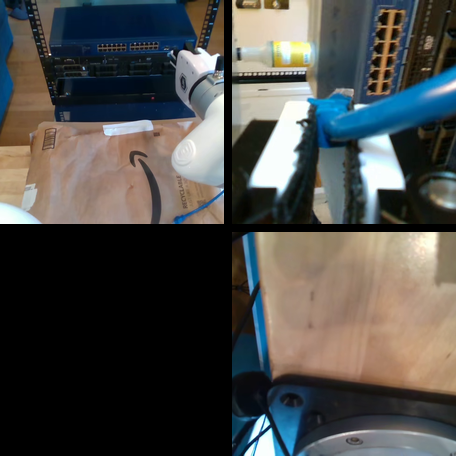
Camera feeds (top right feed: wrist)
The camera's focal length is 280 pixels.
I'd like the distance from the camera to the surface at (267, 179). In centimetres, please. Tell me briefly.
Around 6.8 cm.
The surface at (286, 163) to the surface at (389, 156), how far, in centimetres? Tell me briefly.
2.8 cm or so.
Judge whether the surface at (376, 176) lies more than 14 cm away from the camera. Answer yes or no.
No
